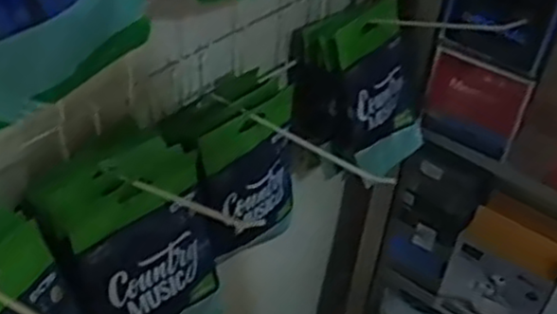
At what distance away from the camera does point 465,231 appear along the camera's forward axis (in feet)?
2.679

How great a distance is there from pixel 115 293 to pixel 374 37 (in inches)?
14.24

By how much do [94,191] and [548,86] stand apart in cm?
45.2

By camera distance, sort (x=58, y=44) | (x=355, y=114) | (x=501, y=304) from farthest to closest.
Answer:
(x=501, y=304)
(x=355, y=114)
(x=58, y=44)

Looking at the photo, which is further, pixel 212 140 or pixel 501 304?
pixel 501 304

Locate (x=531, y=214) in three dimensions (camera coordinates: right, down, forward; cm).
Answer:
(27.7, 6.6, 82.3)

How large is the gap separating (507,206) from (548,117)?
0.479 feet

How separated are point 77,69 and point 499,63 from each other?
496 millimetres

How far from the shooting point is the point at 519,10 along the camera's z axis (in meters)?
0.688

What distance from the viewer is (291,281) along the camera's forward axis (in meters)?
0.869

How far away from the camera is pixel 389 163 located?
761mm

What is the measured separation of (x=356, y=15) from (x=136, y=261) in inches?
12.97

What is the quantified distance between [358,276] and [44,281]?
0.615 metres

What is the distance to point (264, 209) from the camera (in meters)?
0.587

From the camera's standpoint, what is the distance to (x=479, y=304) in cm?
84.2

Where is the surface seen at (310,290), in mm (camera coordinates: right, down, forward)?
(38, 166, 886)

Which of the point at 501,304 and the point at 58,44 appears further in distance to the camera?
the point at 501,304

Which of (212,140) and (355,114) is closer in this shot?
(212,140)

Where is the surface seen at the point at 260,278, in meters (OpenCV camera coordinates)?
(-0.023, 0.147, 0.860)

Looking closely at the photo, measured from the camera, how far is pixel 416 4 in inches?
28.86

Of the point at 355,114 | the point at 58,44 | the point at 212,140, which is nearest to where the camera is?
the point at 58,44

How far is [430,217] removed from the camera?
856 mm

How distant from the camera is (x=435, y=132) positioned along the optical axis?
785 mm
